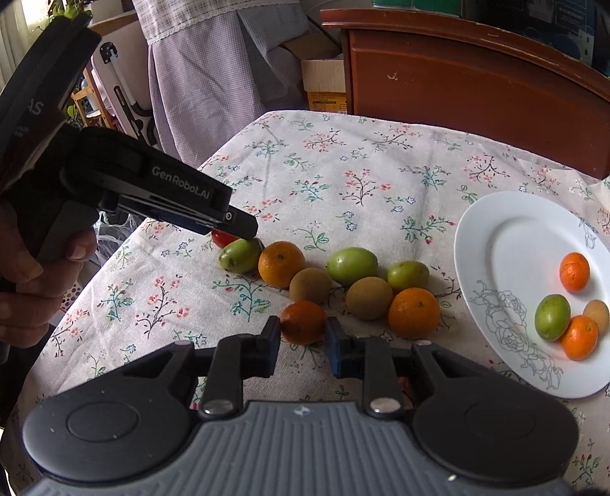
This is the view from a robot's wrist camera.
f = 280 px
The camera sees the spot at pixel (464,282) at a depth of 174 mm.
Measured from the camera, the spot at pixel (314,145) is 339 mm away.
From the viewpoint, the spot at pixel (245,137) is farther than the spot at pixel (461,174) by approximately 102 mm.
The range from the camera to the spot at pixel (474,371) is 66 mm.
